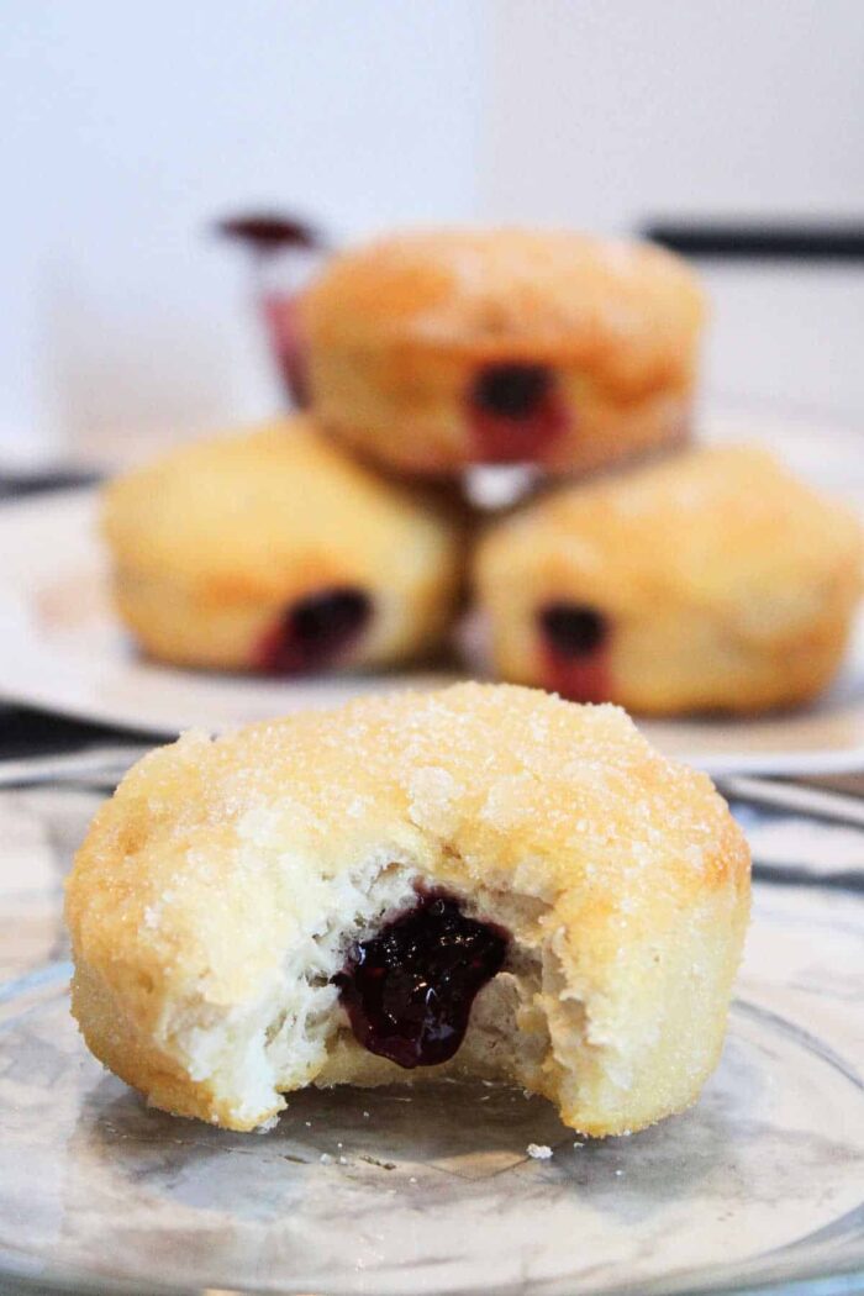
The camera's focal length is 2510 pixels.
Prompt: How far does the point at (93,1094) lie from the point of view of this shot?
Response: 10.4 inches.

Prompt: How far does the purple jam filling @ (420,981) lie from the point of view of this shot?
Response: 10.8 inches.

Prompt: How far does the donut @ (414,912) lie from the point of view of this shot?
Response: 10.9 inches.

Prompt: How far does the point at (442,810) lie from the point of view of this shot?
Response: 10.7 inches.

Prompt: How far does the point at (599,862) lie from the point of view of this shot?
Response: 10.5 inches.

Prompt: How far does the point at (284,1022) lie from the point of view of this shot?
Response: 10.5 inches.

